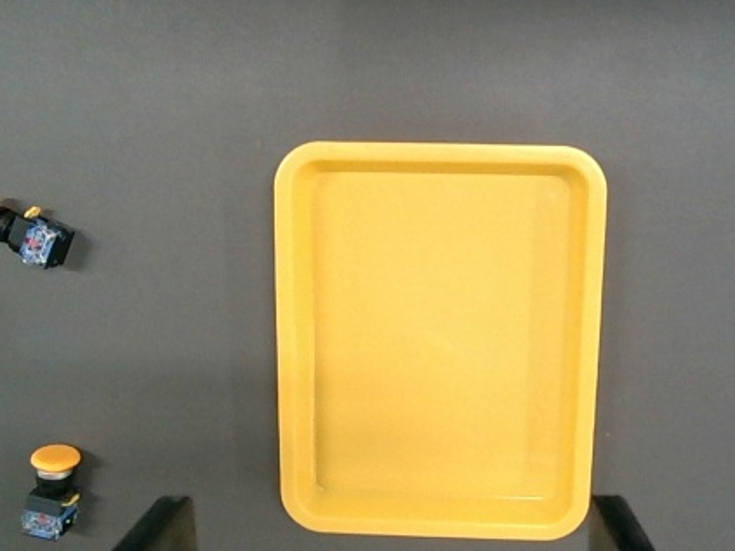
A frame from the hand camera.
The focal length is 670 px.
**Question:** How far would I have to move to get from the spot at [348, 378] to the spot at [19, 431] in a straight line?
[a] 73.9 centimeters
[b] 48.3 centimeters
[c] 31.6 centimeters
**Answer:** c

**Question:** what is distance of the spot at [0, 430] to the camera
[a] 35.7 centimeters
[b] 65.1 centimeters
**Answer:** b

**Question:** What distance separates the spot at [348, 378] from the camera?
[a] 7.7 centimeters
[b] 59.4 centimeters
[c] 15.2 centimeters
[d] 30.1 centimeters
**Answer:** b

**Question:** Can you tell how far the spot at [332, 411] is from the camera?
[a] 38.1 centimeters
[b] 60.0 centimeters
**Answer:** b

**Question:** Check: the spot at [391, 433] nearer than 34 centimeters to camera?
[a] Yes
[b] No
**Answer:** b

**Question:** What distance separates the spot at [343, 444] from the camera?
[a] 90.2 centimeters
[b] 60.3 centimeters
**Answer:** b

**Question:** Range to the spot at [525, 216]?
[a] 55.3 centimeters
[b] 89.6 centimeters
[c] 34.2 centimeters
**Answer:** a

